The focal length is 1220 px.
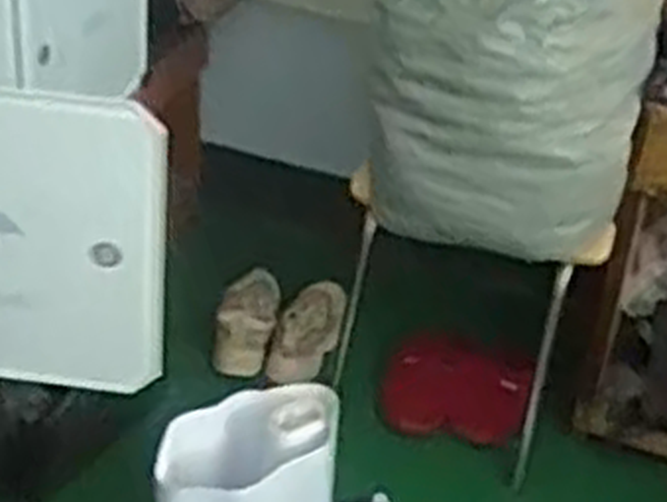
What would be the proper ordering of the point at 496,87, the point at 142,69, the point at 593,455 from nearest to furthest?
1. the point at 496,87
2. the point at 142,69
3. the point at 593,455

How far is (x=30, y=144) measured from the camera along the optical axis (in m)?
1.16

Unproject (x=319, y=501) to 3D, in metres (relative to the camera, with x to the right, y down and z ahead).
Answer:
(-0.019, 0.338, 1.674)

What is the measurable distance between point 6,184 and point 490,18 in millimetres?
689

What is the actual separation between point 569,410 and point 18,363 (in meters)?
1.07

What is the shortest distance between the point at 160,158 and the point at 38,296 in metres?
0.24

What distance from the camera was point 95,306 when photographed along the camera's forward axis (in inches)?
50.48

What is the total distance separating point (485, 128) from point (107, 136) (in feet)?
2.29

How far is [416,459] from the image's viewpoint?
2023mm

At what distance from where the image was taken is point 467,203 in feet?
5.92

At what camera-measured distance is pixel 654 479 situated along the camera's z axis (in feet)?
6.88

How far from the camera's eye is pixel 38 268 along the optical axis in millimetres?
1271

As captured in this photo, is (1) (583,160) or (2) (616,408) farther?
(2) (616,408)

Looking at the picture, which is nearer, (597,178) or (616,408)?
(597,178)

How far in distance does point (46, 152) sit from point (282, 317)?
3.627 ft

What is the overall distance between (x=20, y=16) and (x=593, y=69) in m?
0.77

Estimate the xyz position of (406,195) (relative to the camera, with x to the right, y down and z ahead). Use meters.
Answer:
(0.109, -0.083, 1.843)

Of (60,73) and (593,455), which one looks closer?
(60,73)

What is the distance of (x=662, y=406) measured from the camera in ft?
7.39

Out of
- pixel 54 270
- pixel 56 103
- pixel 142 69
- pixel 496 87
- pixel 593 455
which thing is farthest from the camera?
pixel 593 455

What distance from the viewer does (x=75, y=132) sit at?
114.3 cm

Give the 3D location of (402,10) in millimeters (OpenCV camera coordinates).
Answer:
(94, -327, 1665)

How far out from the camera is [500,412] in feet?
6.95
